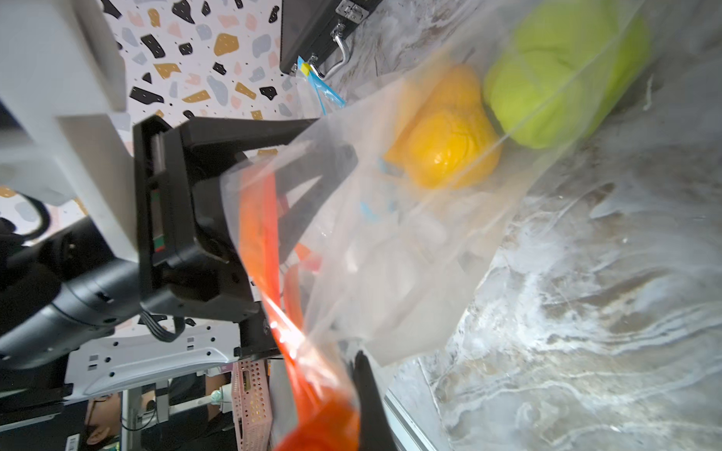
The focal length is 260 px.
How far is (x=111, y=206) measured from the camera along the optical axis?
10.0 centimetres

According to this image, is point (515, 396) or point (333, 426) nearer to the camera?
point (333, 426)

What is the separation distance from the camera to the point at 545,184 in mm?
188

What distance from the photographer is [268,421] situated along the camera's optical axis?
0.765 meters

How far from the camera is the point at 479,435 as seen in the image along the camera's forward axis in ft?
0.752

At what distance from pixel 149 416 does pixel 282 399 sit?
17.03 inches

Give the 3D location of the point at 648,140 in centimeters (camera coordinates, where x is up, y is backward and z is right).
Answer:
(4.4, -14.6, 15.9)

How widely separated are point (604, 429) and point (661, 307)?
0.078m

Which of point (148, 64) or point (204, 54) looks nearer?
point (148, 64)

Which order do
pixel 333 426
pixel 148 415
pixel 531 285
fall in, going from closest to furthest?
pixel 333 426
pixel 531 285
pixel 148 415

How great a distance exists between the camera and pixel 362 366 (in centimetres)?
8.6

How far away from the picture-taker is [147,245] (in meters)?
0.104

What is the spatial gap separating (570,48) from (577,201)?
8.6 cm

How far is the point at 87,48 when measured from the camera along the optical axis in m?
0.063

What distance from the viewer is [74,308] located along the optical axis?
5.45 inches

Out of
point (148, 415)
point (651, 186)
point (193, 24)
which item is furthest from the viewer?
point (148, 415)

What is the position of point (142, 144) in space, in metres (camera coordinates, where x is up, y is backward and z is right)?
(0.035, -0.115, -0.100)

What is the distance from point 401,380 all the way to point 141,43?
77.1 centimetres

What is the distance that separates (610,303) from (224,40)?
78.9 centimetres

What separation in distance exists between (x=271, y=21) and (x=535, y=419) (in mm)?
832

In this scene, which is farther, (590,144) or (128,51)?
(128,51)

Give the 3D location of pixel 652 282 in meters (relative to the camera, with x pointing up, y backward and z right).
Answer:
(-0.029, -0.145, 0.159)

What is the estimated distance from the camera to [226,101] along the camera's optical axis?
2.073 feet
